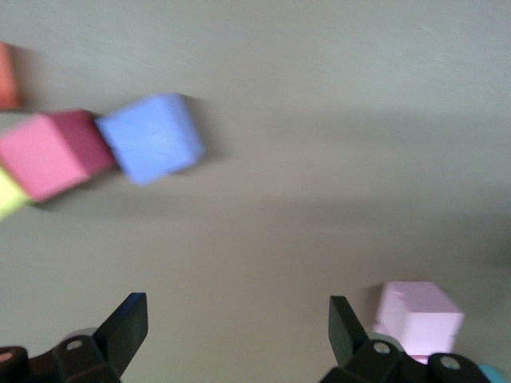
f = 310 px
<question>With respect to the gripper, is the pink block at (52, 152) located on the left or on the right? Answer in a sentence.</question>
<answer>Compared with the jaws, the pink block at (52, 152) is off to the left.</answer>
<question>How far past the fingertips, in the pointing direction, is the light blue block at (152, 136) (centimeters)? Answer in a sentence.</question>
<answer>The light blue block at (152, 136) lies ahead of the gripper tips, along the gripper axis, by 11.0 centimeters.</answer>
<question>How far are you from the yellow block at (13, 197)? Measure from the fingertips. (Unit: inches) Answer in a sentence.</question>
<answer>The distance from the fingertips to the yellow block at (13, 197) is 9.7 inches.</answer>
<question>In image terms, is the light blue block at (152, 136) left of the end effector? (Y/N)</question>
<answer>Y</answer>
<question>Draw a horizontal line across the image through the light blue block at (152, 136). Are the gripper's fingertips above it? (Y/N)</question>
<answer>N.</answer>
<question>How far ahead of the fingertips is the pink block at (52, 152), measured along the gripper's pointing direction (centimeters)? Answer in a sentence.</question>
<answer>For the fingertips to be even with the pink block at (52, 152), the arm must advance 11.1 centimeters.</answer>
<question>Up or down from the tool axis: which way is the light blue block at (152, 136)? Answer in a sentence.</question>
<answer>In gripper coordinates, the vertical direction toward the light blue block at (152, 136) is up.</answer>
